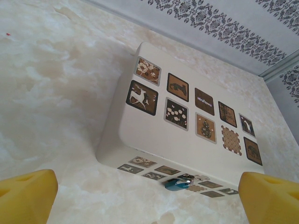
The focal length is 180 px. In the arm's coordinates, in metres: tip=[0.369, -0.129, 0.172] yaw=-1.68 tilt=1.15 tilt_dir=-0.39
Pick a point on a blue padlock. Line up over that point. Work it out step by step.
Blue padlock: pixel (176, 184)
Going straight down, the gripper lands at: (73, 212)
Error right in the image ≈ 0.120 m
Error up in the image ≈ 0.039 m
Image right, in the arm's axes = (cos(yaw), sin(yaw)) = (cos(-1.68), sin(-1.68)) = (-0.109, -0.994)
Image up, in the arm's axes = (-sin(yaw), cos(yaw)) = (0.994, -0.109)
Move = error right * image right + error up * image up = 0.120 * (-0.109, -0.994) + 0.039 * (0.994, -0.109) = (0.026, -0.124) m
New position = tip + move = (0.369, -0.129) + (0.026, -0.124) = (0.395, -0.253) m
Length of the move = sqrt(0.026^2 + (-0.124)^2) = 0.127 m
Lined up before moving (within 0.02 m)? 0.127 >= 0.02, so no
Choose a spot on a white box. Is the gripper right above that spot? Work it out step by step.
White box: pixel (154, 135)
Going straight down, the gripper lands at: (73, 212)
Error right in the image ≈ 0.050 m
Error up in the image ≈ 0.072 m
Image right, in the arm's axes = (cos(yaw), sin(yaw)) = (cos(-1.68), sin(-1.68)) = (-0.109, -0.994)
Image up, in the arm's axes = (-sin(yaw), cos(yaw)) = (0.994, -0.109)
Move = error right * image right + error up * image up = 0.050 * (-0.109, -0.994) + 0.072 * (0.994, -0.109) = (0.066, -0.058) m
New position = tip + move = (0.369, -0.129) + (0.066, -0.058) = (0.435, -0.187) m
Length of the move = sqrt(0.066^2 + (-0.058)^2) = 0.088 m
Lined up (within 0.02 m)? 0.088 >= 0.02, so no
